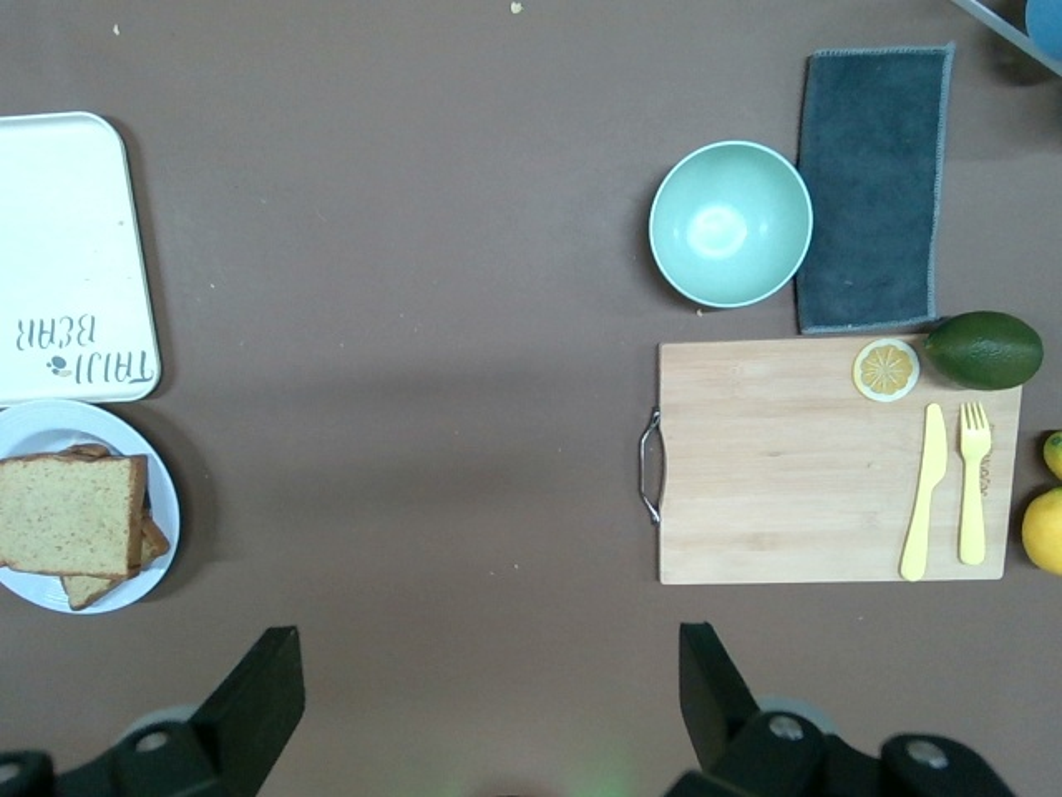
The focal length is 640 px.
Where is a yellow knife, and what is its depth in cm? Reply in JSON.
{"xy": [935, 444], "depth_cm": 59.1}
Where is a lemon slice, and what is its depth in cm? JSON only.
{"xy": [886, 369], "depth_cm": 58.0}
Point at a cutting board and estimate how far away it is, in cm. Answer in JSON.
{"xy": [790, 472], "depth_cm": 60.4}
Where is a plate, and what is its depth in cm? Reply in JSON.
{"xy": [50, 424], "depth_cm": 61.1}
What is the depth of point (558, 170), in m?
0.57
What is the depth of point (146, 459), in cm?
61.0
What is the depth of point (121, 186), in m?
0.59
